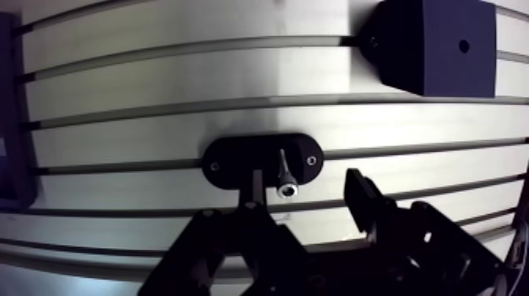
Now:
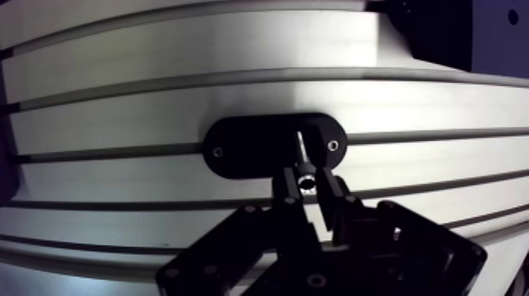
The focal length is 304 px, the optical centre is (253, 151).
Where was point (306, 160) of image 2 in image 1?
[288, 173]
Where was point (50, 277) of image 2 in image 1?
[61, 278]
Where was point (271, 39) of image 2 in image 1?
[259, 72]
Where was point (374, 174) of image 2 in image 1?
hidden
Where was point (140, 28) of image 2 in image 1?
[148, 61]
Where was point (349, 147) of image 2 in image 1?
[325, 162]
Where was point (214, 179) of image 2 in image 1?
[212, 189]
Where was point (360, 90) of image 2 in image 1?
[335, 113]
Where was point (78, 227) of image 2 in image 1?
[90, 233]
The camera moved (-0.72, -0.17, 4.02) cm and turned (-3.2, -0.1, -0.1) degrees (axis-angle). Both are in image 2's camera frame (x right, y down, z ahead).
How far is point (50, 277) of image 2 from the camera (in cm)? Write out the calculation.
Same point in image 1: (61, 278)
Lens distortion: too large to triangulate
Estimated depth: about 26.5 cm
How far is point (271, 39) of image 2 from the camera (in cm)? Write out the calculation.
Same point in image 1: (259, 72)
Lens distortion: too large to triangulate
Estimated depth: about 19.4 cm
